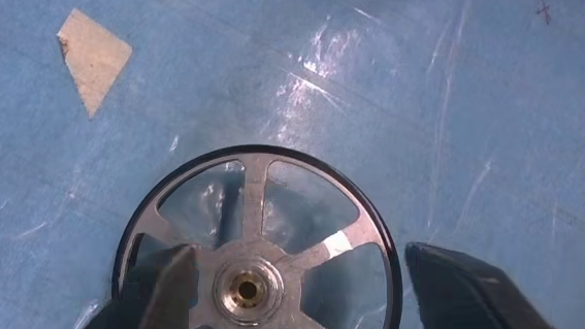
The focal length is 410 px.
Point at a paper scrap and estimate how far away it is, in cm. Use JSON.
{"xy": [95, 56], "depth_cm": 13.8}
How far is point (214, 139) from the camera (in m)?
0.14
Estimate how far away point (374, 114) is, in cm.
15.3
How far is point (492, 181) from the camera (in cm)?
15.9
